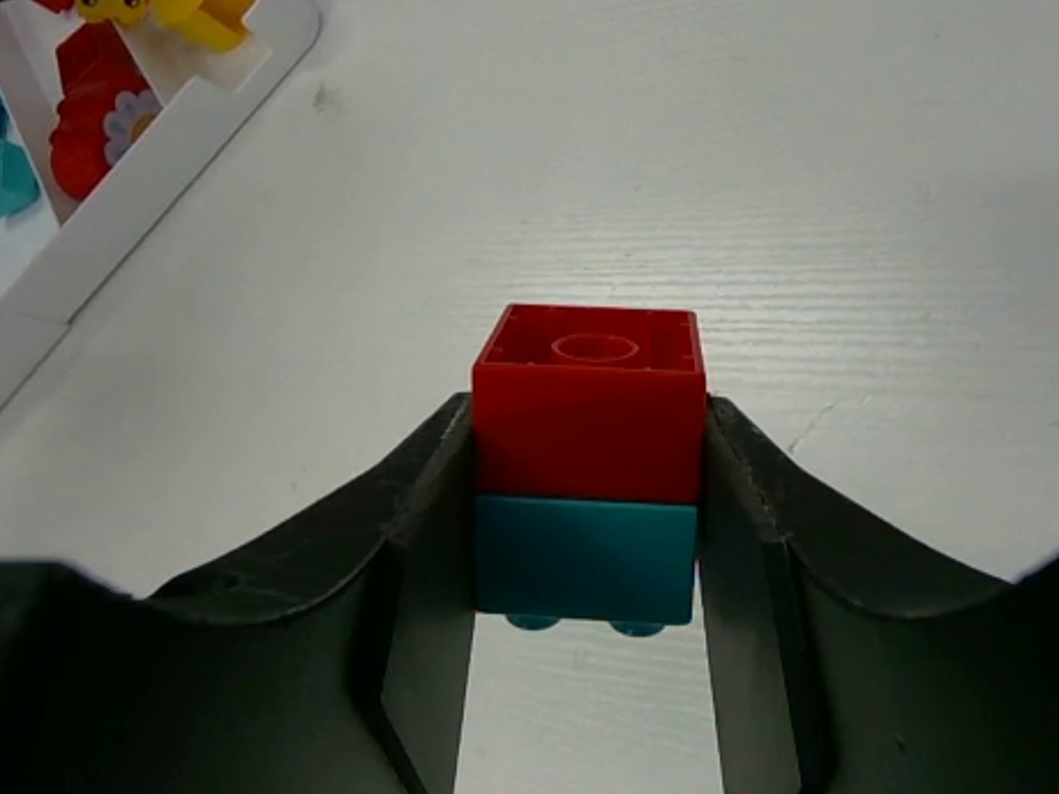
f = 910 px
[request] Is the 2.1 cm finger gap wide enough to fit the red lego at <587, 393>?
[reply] no
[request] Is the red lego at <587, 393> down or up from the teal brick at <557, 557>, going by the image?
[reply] up
